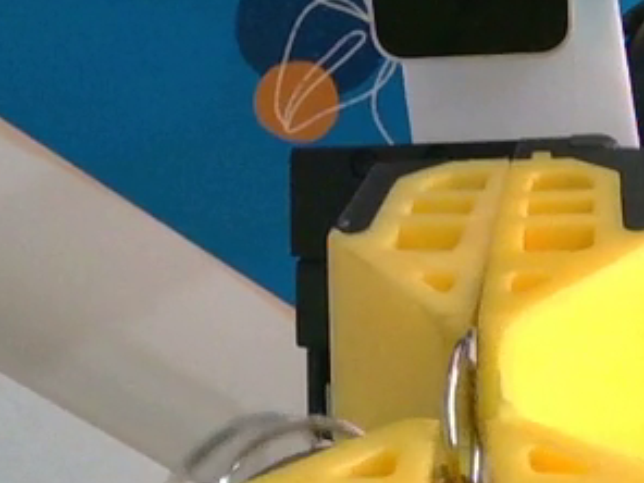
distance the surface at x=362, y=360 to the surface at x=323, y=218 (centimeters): 6.8
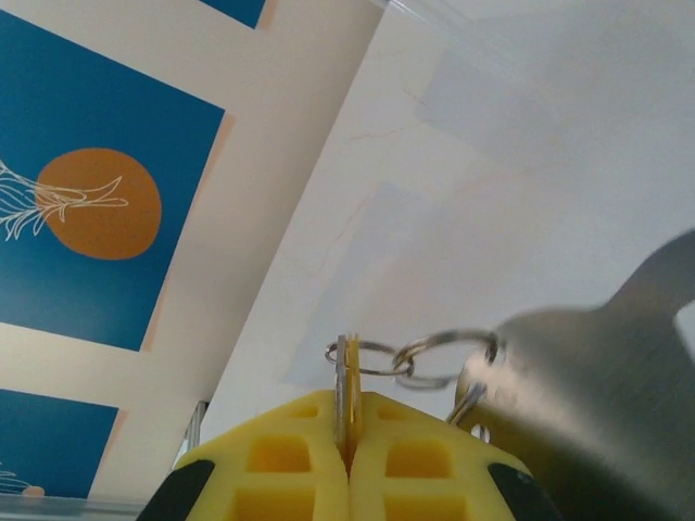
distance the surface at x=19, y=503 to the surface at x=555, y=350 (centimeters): 97.3
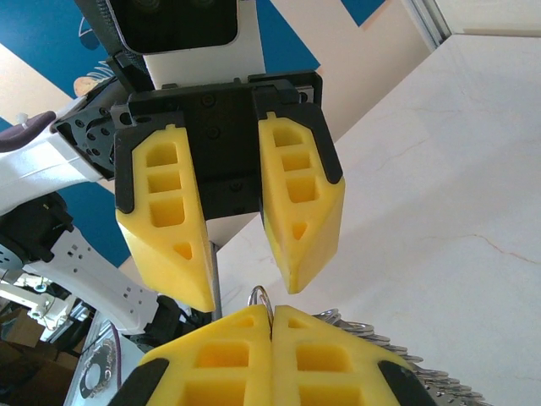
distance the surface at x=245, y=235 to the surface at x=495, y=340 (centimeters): 53.3
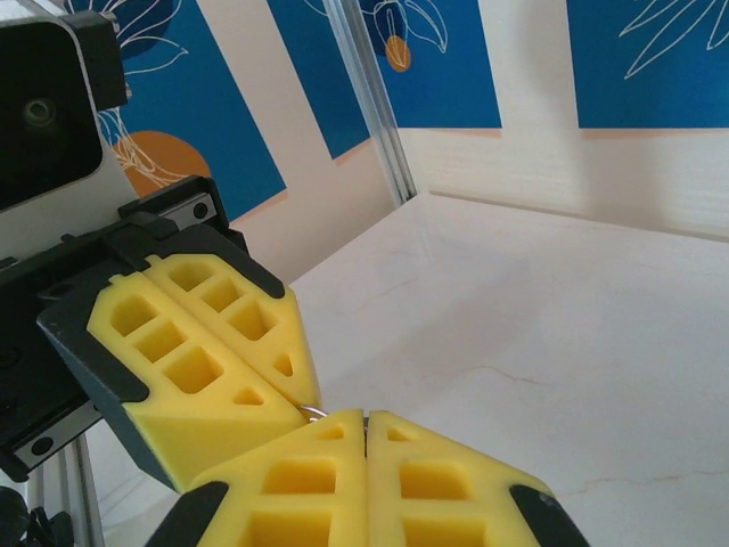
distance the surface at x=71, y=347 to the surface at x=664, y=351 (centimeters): 48.2
